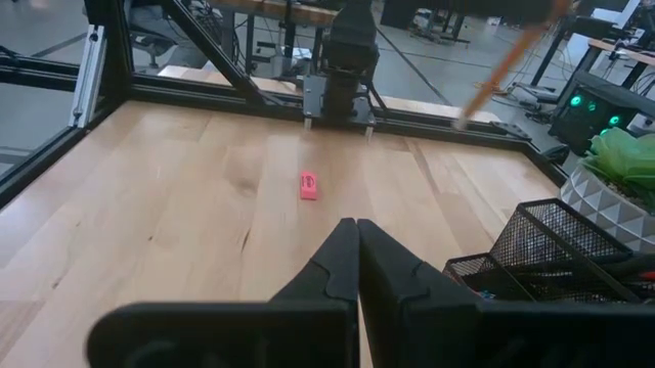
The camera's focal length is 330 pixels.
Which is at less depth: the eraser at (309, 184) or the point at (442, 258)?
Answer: point at (442, 258)
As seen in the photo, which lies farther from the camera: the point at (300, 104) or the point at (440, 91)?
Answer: point at (440, 91)
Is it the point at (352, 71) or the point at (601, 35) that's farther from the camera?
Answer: point at (601, 35)
